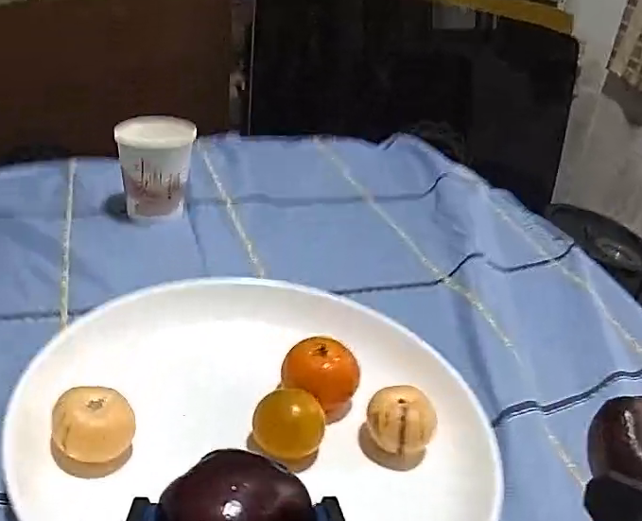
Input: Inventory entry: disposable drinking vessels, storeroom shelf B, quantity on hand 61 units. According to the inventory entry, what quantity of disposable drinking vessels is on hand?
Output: 61 units
Input: How far is the paper cup located at column 154, row 167 from where the picture was taken? Measure in meters. Round it. Just the number.
Output: 0.49
Input: Need depth of the white plate located at column 164, row 336 from the camera. Measure in meters. Round it. Just the number.
Output: 0.35
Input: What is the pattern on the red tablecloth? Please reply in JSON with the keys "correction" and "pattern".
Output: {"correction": "The tablecloth is blue, not red.", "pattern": "dark and yellowish lines"}
Input: Need depth of the surface at column 531, row 299 from the camera. Measure in meters. Round it. Just the number.
Output: 0.50
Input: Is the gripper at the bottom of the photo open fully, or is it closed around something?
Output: Closed around a dark purple object
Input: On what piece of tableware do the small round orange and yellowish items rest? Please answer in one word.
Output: Plate
